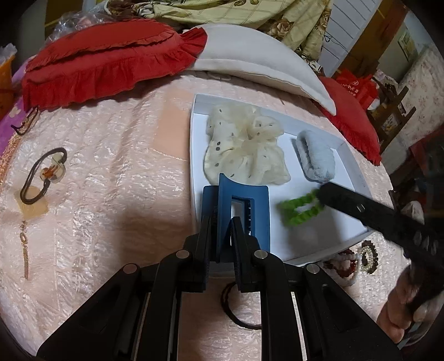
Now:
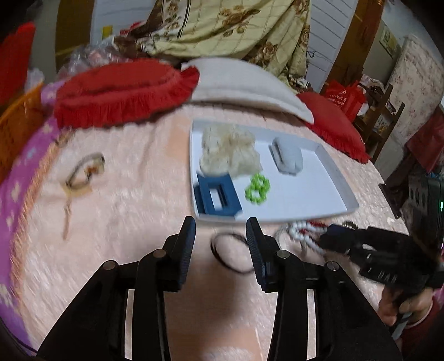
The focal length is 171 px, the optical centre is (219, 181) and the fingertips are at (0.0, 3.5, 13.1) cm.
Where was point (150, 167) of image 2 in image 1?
[128, 166]
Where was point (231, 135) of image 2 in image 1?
[250, 122]
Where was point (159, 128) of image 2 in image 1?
[146, 104]
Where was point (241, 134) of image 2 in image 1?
[265, 122]
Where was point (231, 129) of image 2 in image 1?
[249, 112]
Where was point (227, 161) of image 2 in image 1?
[246, 164]
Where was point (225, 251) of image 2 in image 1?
[239, 304]
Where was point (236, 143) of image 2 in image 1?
[257, 135]
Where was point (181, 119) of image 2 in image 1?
[179, 92]
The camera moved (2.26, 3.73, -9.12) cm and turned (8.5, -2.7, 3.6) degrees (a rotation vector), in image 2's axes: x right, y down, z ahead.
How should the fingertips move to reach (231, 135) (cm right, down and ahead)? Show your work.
Same point in image 1: (250, 122)
Lens distortion: small
Corrected for the turn = (250, 122) rotated by (-8.5, 2.7, -3.6) degrees = (254, 147)
Disparity in x = 254 - 231 = 23 px
Pixels from centre = 254 - 219 = 35 px
Depth = (focal length * move right - pixels from centre * move ahead) / disparity = (171 * 2.26 - 35 * (-9.12)) / 23 = (386.46 - (-319.2)) / 23 = 705.66 / 23 = 30.7 cm
Right of the camera ~ 2.2 cm
Down from the camera ~ -8.5 cm
Offset = (right, down, depth) - fingertips = (2.2, -8.5, 30.7) - (0.0, 3.5, 13.1) = (2.2, -12.0, 17.6) cm
Between the fingers? no
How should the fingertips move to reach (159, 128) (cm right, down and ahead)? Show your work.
Same point in image 1: (146, 104)
Lens distortion: too large to triangulate
Depth ~ 30.4 cm
Right of the camera ~ -11.6 cm
Down from the camera ~ -10.3 cm
Offset = (right, down, depth) - fingertips = (-11.6, -10.3, 30.4) - (0.0, 3.5, 13.1) = (-11.6, -13.8, 17.3) cm
Between the fingers? no
